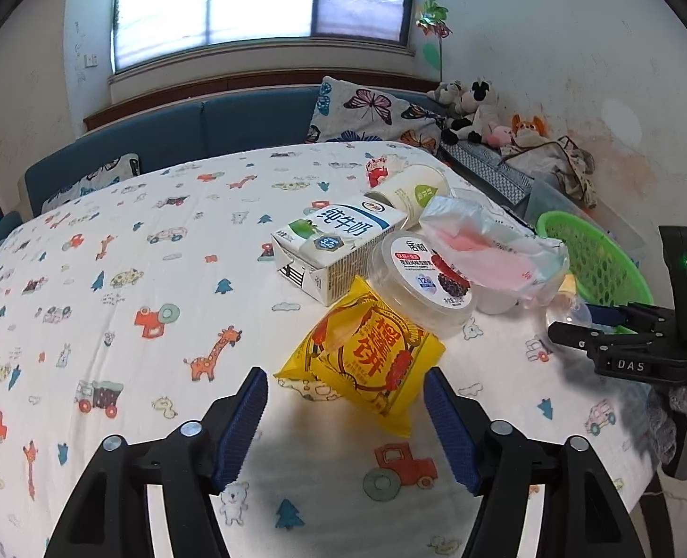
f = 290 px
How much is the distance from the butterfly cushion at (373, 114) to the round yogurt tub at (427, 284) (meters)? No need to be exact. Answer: 1.11
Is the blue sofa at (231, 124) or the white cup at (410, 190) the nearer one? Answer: white cup
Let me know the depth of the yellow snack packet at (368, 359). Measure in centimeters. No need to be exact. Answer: 15
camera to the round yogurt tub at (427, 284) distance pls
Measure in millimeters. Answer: 196
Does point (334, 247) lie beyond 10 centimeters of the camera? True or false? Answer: True.
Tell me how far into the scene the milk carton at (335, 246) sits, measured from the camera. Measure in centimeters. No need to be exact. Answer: 21
